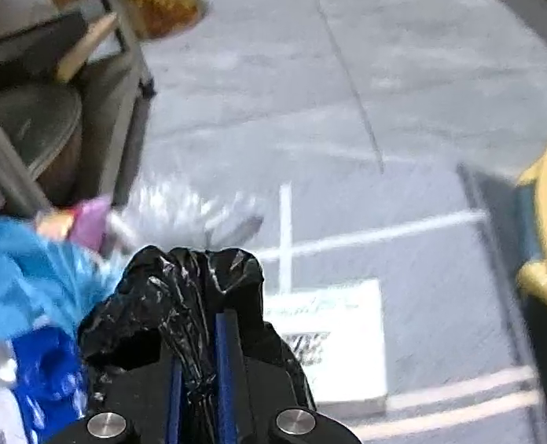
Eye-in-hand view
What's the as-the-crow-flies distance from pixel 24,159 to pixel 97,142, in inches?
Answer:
8.2 in
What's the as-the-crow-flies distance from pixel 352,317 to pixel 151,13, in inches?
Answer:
42.6 in
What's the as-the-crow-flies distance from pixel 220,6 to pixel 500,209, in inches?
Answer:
44.6 in
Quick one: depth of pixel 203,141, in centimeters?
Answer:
82.8 cm
